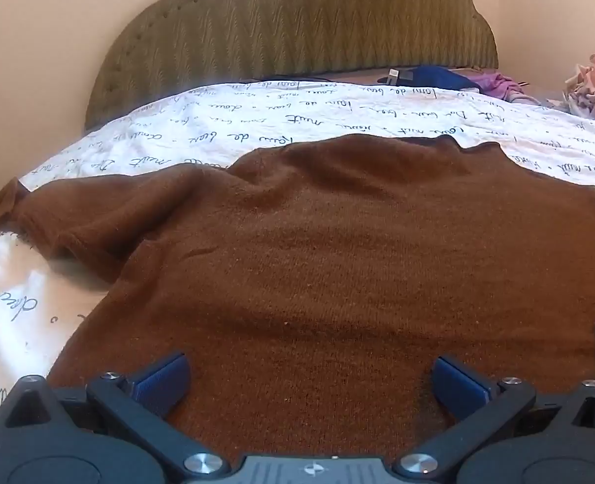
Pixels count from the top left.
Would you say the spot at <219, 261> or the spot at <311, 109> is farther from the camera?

The spot at <311, 109>

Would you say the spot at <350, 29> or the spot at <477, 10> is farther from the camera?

The spot at <477, 10>

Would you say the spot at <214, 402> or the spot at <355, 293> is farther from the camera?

The spot at <355, 293>

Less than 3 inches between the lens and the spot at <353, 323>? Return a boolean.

False

